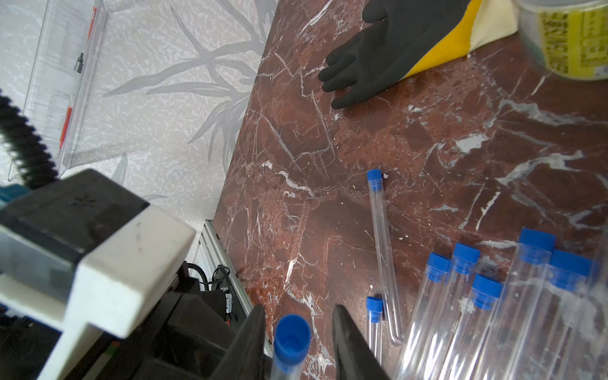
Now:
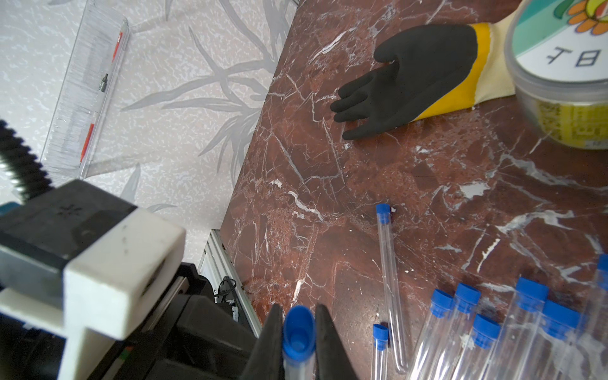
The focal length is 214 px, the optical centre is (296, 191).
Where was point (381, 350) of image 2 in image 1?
[375, 322]
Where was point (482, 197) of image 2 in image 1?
[480, 149]
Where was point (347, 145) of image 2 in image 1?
[337, 116]
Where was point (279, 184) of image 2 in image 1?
[270, 166]
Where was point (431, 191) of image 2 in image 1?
[425, 151]
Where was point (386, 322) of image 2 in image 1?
[380, 294]
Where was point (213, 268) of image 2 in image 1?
[207, 258]
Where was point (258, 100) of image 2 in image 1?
[247, 84]
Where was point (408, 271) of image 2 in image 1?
[402, 238]
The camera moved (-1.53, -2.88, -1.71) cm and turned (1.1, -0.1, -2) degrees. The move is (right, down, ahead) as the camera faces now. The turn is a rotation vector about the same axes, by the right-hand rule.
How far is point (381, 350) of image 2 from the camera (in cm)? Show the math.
In image 1: (375, 322)
Lens distortion: small, but non-square pixels can throw off triangulation
Depth: about 22.6 cm
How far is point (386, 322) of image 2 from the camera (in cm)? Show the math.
In image 1: (380, 294)
Lens distortion: small, but non-square pixels can throw off triangulation
Depth: about 23.6 cm
